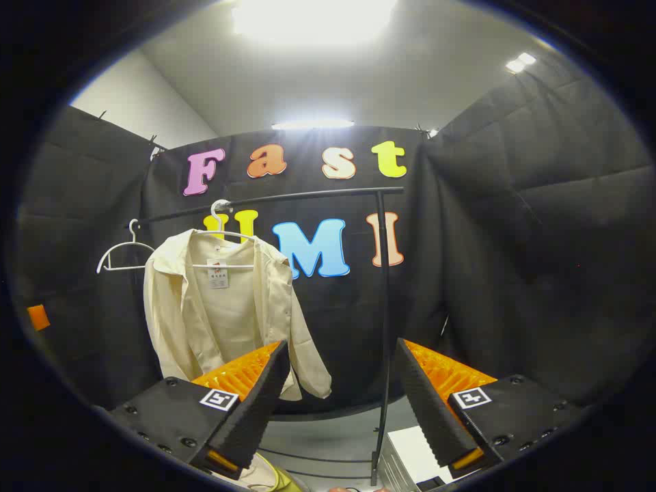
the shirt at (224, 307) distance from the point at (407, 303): 0.986m.
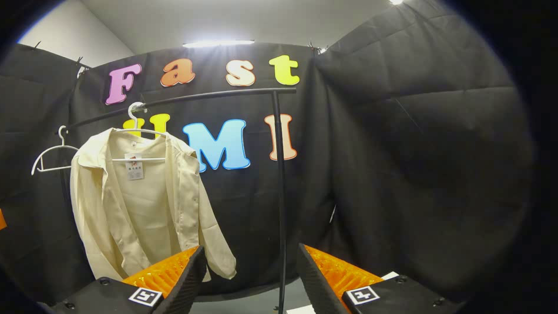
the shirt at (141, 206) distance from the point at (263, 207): 0.821m.
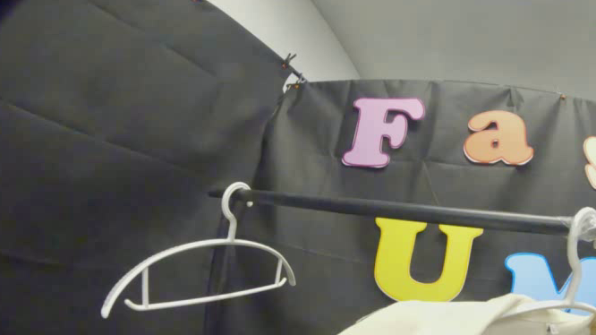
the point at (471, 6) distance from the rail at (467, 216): 1.937m.
